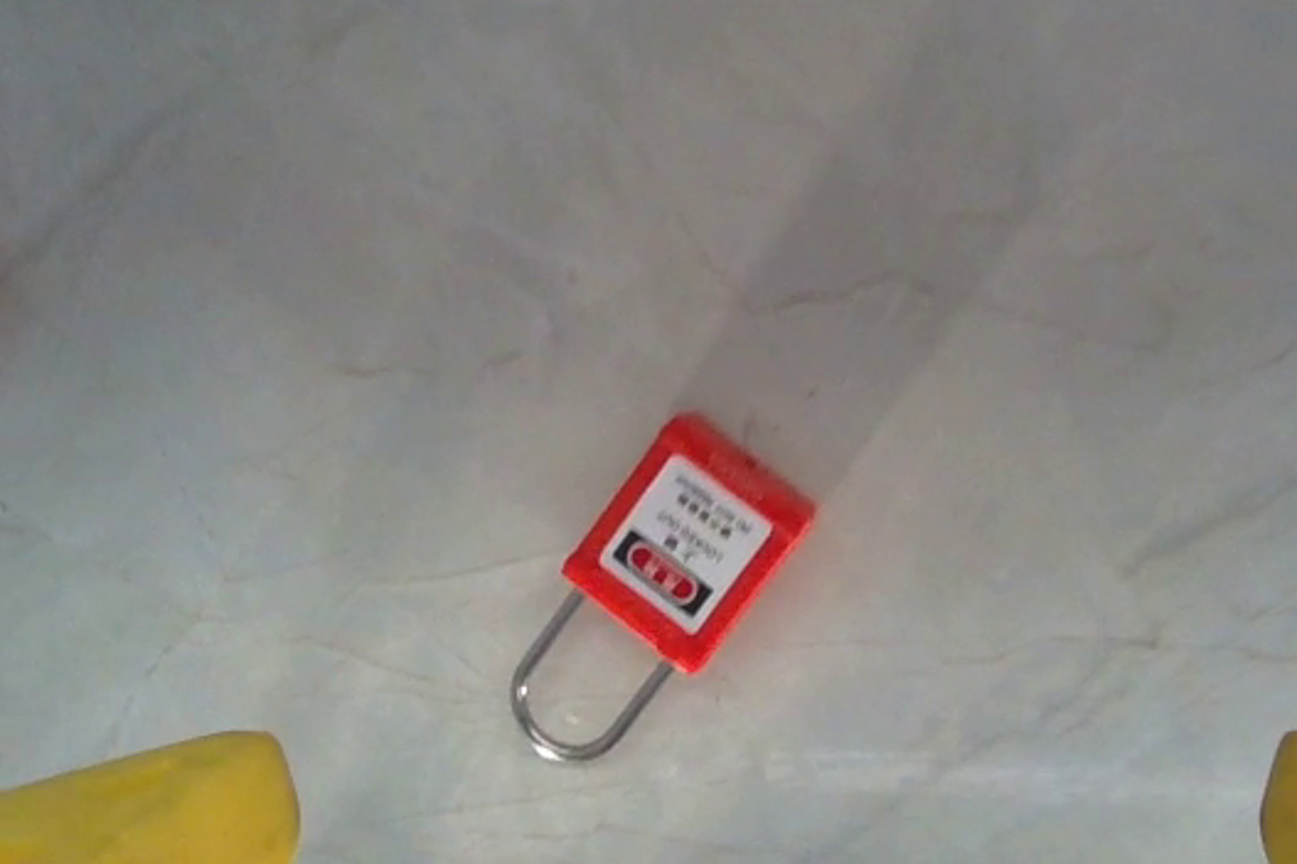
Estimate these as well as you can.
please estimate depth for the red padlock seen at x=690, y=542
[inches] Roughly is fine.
8 in
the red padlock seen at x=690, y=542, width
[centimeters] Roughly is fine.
4 cm
